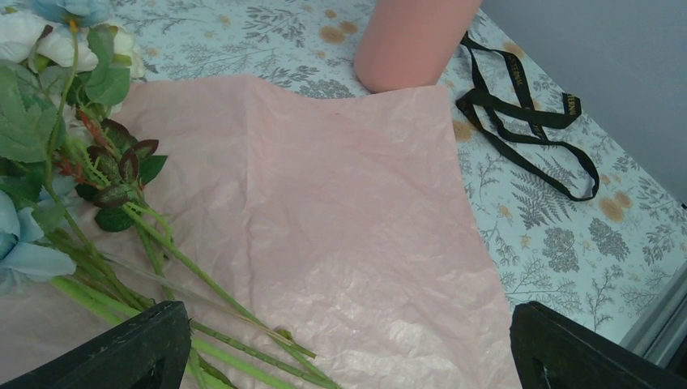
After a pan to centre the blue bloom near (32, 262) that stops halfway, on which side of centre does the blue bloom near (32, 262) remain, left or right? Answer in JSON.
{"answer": "left"}

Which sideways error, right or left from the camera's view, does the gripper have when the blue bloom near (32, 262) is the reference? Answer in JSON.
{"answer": "right"}

